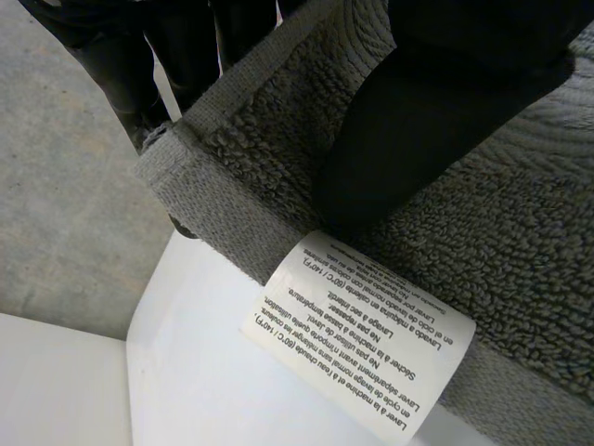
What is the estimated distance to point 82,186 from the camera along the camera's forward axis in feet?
1.633

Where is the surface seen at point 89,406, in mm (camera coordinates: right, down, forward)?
(-232, 201, 402)

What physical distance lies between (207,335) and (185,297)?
0.317 ft

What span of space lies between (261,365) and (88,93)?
16.96 inches

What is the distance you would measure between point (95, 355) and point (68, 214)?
0.197m

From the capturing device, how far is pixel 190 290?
41.3 cm

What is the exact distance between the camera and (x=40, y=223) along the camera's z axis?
487 millimetres

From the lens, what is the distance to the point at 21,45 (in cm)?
43.4

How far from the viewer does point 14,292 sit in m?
0.494

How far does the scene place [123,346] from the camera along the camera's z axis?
544mm

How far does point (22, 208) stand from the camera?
1.555 ft

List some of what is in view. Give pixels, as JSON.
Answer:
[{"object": "white care label", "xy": [361, 335]}, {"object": "towel", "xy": [520, 213]}]

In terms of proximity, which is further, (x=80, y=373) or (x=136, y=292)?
(x=136, y=292)

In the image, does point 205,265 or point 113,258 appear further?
point 113,258

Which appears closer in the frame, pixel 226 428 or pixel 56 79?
pixel 226 428

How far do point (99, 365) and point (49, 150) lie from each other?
0.289m

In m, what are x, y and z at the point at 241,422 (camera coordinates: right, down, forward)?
(-0.038, 0.132, 0.244)

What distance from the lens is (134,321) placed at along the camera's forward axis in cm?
55.1
